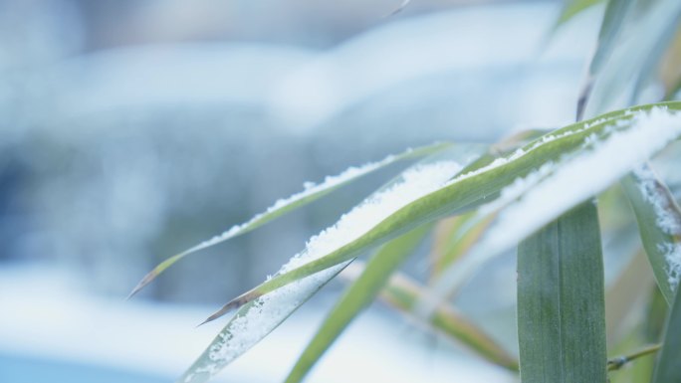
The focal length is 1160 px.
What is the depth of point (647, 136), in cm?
24.9
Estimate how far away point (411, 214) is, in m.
0.262
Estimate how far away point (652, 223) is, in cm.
30.8
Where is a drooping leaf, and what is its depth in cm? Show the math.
Position in the image: (293, 206)
Edges: (131, 292), (448, 143)
Size in the image = sqrt((448 - 131)**2 + (292 - 143)**2) = 350 px
True size ~ 9.5 cm
Depth = focal length * true size / size in the image = 1160 * 9.5 / 350 = 31.5 cm
